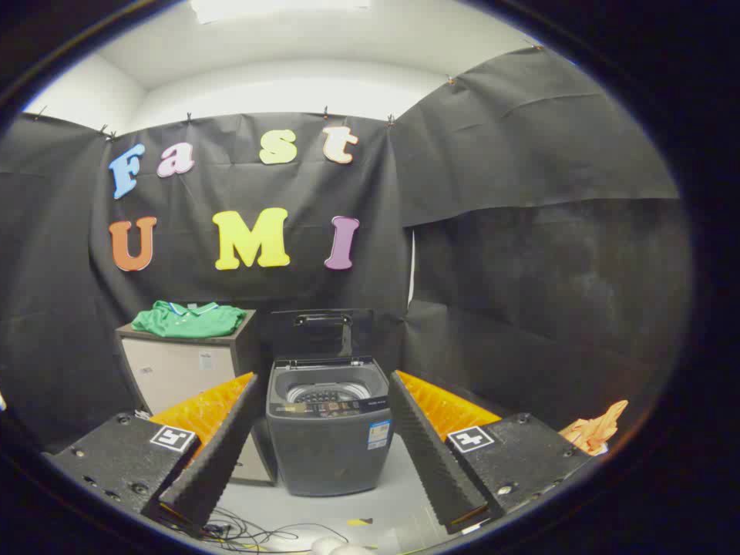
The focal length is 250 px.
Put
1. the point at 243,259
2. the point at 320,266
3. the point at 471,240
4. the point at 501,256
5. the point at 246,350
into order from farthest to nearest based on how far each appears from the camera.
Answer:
1. the point at 320,266
2. the point at 243,259
3. the point at 471,240
4. the point at 501,256
5. the point at 246,350

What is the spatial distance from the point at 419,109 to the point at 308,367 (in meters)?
1.43

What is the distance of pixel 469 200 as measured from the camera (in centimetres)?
81.4

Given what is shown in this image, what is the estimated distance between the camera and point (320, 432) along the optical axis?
535mm

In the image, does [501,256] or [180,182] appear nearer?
[501,256]

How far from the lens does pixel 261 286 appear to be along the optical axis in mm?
1092

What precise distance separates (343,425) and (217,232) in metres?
1.05

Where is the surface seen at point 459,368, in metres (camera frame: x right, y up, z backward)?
(0.395, -0.430, -0.937)

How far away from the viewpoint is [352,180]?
120.5 cm

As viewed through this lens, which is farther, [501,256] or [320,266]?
[320,266]

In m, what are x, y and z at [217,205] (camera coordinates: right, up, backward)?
(-0.709, 0.404, -0.973)

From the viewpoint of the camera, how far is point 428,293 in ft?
3.73

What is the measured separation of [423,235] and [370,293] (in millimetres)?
422

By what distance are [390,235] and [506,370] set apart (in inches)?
34.95

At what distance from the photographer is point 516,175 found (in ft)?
2.05

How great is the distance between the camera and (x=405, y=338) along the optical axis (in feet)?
4.02

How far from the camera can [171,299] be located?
92.6cm

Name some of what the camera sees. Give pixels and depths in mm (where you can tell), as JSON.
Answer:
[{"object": "orange cloth", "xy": [593, 430]}, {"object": "pale floor", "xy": [404, 493]}, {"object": "cabinet", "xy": [179, 370], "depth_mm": 464}, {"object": "green shirt", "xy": [187, 318], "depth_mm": 549}, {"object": "washing machine", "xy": [328, 443], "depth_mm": 544}]
